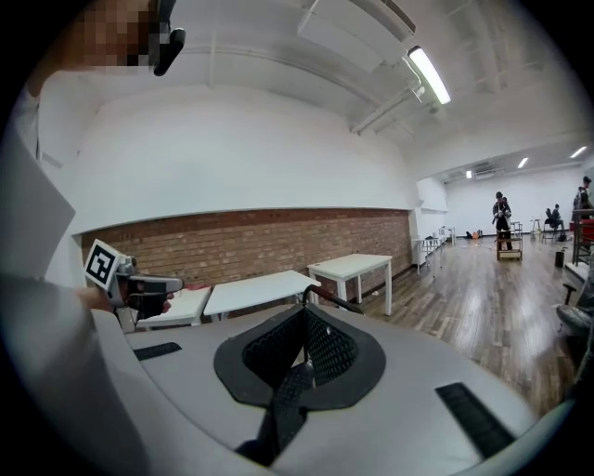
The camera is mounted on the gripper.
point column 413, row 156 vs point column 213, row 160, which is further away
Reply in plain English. Between point column 413, row 156 and point column 213, row 160, the more distant from the lens is point column 413, row 156.
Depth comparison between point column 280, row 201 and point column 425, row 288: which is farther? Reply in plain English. Seen from the camera, of point column 280, row 201 and point column 425, row 288 the further one is point column 425, row 288.
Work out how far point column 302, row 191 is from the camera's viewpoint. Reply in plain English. From the viewpoint of this photo, point column 302, row 191 is 4.8 feet away.
